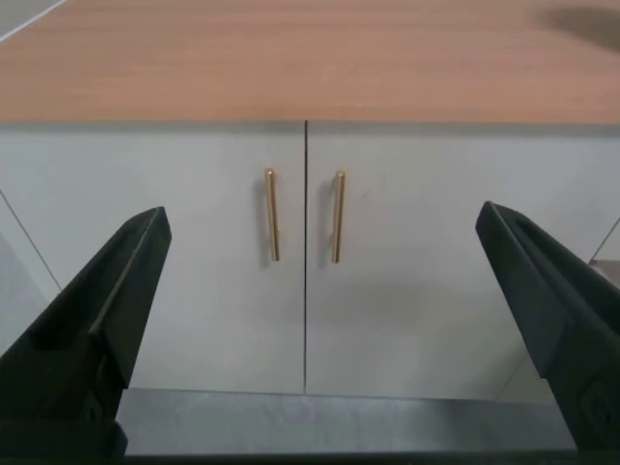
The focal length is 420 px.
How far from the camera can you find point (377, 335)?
0.652 m

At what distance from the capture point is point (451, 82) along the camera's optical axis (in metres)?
0.409

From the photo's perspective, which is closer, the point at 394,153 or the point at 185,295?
the point at 394,153

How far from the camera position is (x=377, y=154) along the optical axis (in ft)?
1.384

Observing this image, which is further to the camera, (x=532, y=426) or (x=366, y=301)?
(x=532, y=426)

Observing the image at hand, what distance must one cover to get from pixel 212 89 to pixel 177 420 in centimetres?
74.2

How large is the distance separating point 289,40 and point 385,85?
158 mm

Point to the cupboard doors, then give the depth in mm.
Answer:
(425,297), 581 mm

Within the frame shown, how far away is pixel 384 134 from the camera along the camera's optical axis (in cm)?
40.8

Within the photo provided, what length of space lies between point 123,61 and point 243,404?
2.361ft

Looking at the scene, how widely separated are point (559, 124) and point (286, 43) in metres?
0.294

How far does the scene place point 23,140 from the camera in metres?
0.414

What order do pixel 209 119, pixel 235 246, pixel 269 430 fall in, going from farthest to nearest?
1. pixel 269 430
2. pixel 235 246
3. pixel 209 119

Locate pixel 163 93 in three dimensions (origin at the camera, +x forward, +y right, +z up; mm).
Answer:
(384, -135, 128)

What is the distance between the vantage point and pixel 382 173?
0.438 m

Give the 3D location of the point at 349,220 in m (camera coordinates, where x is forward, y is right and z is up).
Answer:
(0.482, 0.044, 0.014)

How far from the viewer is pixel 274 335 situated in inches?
26.36

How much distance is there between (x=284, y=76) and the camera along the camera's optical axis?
40.2cm
